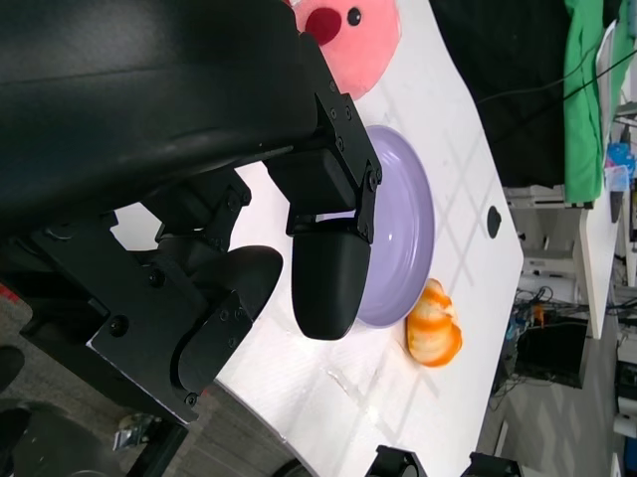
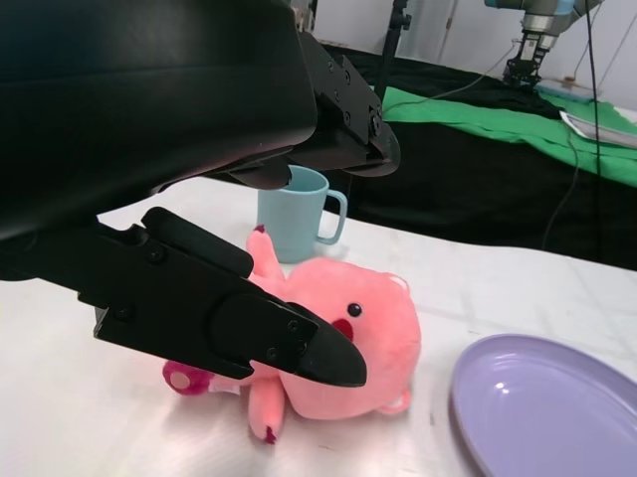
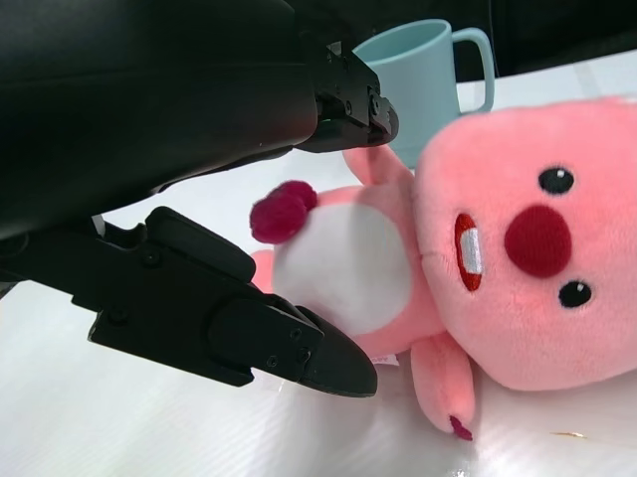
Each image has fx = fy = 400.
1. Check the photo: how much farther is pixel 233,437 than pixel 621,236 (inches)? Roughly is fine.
3
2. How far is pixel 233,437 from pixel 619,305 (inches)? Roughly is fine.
7
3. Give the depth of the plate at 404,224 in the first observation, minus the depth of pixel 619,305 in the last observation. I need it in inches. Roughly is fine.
13
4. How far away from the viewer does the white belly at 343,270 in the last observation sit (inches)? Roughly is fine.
6
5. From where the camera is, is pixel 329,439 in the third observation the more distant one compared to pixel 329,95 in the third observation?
Yes
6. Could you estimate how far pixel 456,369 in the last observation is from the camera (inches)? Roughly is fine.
6
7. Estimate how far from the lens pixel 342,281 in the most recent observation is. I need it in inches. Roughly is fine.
6
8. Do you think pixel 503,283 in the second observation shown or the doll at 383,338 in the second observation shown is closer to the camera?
doll at 383,338 in the second observation shown
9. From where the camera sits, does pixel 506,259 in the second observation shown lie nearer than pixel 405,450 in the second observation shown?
No
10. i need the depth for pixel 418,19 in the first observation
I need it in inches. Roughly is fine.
19
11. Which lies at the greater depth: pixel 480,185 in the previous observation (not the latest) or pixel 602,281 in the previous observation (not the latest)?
pixel 480,185 in the previous observation (not the latest)
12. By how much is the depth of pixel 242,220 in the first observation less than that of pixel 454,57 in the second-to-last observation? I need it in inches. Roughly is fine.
61
